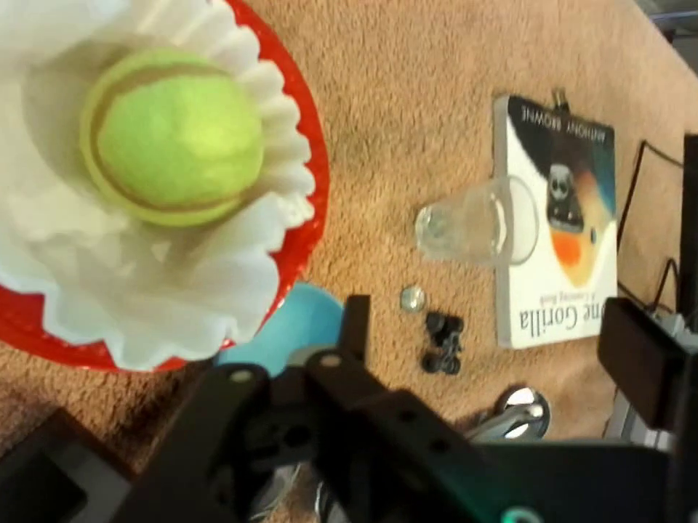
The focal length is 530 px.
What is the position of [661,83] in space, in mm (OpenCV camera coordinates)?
(354, -202, 582)

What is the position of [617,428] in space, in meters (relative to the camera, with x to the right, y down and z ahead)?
(0.247, 0.154, 0.474)

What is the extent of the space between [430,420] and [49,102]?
0.592ft

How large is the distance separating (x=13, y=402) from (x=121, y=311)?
0.068 meters

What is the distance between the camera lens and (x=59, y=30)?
0.176m

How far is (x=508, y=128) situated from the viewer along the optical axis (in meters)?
0.377

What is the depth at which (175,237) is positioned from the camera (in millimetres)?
228

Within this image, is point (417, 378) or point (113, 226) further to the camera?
point (417, 378)

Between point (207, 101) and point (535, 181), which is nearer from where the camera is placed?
point (207, 101)

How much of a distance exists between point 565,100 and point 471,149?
145 millimetres

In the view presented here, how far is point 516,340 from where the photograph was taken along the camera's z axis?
1.240 ft

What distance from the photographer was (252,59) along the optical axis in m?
0.212

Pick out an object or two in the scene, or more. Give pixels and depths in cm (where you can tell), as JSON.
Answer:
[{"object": "clear bead", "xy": [414, 298]}, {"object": "white pleated paper liner", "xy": [258, 240], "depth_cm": 19.9}, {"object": "yellow-green ball", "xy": [174, 141], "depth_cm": 18.2}, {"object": "teal scoop", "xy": [302, 323], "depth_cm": 26.8}]

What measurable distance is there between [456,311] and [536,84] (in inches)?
8.11

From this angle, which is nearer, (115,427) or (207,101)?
(207,101)

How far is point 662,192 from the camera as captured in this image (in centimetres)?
57.7

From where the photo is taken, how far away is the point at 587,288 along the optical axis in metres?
0.438

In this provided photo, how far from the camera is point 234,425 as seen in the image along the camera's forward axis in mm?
98
